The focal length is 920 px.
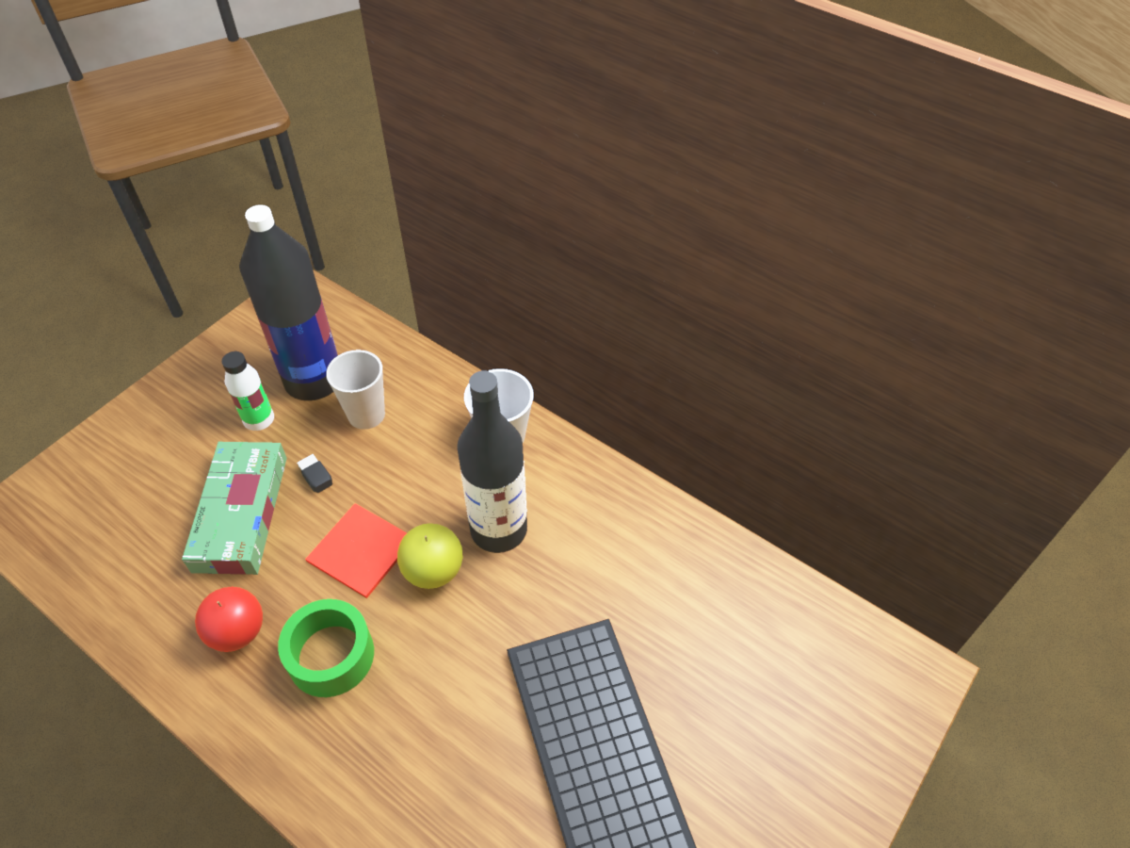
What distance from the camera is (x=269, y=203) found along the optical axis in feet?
8.68

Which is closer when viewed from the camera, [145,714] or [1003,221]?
[1003,221]

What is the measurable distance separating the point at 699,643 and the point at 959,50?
0.70 meters

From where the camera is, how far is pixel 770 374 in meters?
1.35

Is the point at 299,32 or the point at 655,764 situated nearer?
the point at 655,764

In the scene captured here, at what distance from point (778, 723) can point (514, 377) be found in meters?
0.55

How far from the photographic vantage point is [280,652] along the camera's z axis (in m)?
1.06

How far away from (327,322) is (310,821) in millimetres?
640

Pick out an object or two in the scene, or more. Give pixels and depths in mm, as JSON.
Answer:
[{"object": "cup", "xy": [357, 376], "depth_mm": 1305}, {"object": "box", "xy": [235, 509], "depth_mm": 1189}]

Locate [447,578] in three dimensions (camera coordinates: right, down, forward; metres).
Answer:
(-0.144, 0.190, 1.130)

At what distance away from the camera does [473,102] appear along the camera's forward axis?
136.3 cm

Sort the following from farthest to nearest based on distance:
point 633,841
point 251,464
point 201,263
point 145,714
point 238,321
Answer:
point 201,263, point 145,714, point 238,321, point 251,464, point 633,841

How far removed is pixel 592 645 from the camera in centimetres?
109.9

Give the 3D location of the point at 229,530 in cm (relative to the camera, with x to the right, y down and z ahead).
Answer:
(-42.6, 13.6, 116.9)

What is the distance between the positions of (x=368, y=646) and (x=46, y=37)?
2712 millimetres

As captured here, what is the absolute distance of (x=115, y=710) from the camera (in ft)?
5.75

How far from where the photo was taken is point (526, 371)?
177.9 cm

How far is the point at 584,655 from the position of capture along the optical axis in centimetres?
109.5
